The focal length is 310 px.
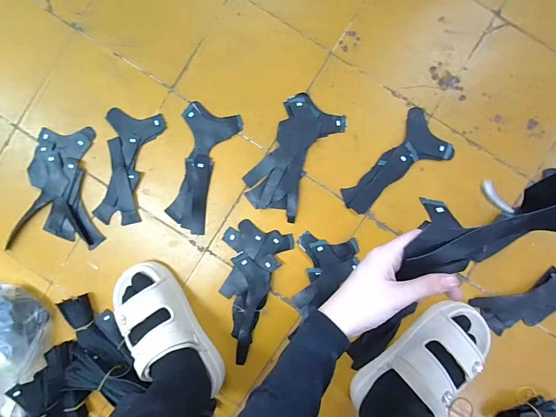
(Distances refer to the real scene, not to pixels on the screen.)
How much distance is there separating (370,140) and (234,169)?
237mm

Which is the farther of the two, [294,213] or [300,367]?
[294,213]

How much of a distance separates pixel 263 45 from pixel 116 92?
0.869 ft

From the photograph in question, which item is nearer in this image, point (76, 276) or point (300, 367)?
point (300, 367)

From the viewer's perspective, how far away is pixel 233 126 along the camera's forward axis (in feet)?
1.775

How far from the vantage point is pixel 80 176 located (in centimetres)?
54.3

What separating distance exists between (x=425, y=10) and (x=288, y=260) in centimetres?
47.8

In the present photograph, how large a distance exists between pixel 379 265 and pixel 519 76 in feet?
1.530

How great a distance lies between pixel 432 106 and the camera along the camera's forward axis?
1.737 feet

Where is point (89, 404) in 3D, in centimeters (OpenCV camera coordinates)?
(-32.6, 33.9, 54.5)

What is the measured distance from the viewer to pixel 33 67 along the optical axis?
540mm

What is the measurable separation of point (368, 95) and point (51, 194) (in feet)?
1.854

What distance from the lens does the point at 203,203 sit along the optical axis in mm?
545

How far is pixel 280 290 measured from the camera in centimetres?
54.8

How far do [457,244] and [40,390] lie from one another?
0.633 m

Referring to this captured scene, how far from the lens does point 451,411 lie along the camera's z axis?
1.776ft

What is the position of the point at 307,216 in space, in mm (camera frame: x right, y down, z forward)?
(50, 14, 538)

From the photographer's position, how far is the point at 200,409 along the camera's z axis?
0.485 meters

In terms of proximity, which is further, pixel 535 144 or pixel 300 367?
pixel 535 144

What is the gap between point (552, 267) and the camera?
0.526m

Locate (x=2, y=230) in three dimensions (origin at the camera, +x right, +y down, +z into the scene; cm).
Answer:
(-47.7, 3.9, 54.3)
